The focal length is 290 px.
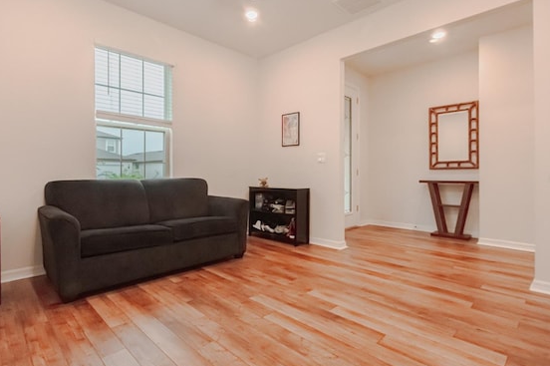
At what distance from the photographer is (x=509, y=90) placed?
155 inches

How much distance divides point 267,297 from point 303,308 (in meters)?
0.32

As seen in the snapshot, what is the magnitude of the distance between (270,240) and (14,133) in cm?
317

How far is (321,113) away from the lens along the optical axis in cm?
399

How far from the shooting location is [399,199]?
537cm

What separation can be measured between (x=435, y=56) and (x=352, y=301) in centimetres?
435

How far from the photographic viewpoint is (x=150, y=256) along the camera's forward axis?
2.58 m

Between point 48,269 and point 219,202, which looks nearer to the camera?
point 48,269

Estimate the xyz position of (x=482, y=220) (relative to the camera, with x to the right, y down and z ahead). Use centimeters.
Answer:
(289, 52, 411)

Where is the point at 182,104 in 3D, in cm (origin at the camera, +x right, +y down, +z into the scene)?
(-125, -107, 382)

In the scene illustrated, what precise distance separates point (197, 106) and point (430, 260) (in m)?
3.52

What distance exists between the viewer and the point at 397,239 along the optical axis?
438 centimetres

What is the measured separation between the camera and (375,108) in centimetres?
570

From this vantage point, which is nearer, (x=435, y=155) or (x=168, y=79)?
(x=168, y=79)

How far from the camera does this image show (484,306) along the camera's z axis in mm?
2182

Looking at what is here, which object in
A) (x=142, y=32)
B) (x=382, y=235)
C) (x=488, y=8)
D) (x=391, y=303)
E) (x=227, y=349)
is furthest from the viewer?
(x=382, y=235)

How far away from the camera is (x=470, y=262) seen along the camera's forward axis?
3.25 m

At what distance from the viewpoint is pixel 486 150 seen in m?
4.11

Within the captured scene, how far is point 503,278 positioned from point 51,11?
16.5 ft

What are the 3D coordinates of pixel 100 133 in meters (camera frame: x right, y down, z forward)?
(-1.98, -0.56, 3.16)

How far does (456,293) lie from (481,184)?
2401mm

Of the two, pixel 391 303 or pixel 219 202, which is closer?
pixel 391 303

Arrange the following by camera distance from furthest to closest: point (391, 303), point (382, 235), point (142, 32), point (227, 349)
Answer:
point (382, 235) > point (142, 32) > point (391, 303) > point (227, 349)
